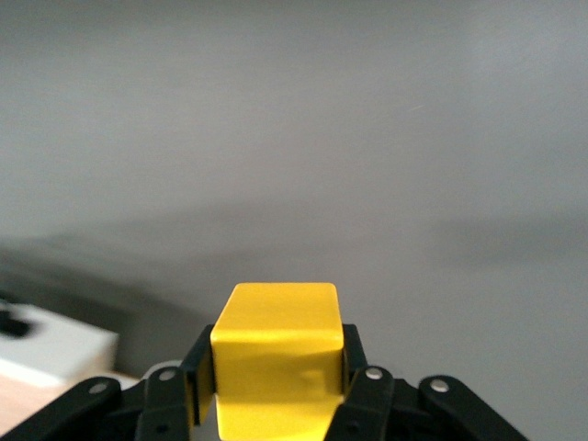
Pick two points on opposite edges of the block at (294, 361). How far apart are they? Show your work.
Physical size ≈ 4.8 cm
Opposite edges: (214, 361), (341, 361)
Size in the image = 341 − 214 = 127 px
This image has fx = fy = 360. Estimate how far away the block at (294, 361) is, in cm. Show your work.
Distance from the camera = focal length × physical size / size in the image = 360 × 4.8 / 127 = 13.6 cm
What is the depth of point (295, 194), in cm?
42.2
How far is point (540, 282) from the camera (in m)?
0.417
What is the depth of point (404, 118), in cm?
37.9
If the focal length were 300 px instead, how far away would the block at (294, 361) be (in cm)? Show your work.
Distance from the camera = focal length × physical size / size in the image = 300 × 4.8 / 127 = 11.3 cm
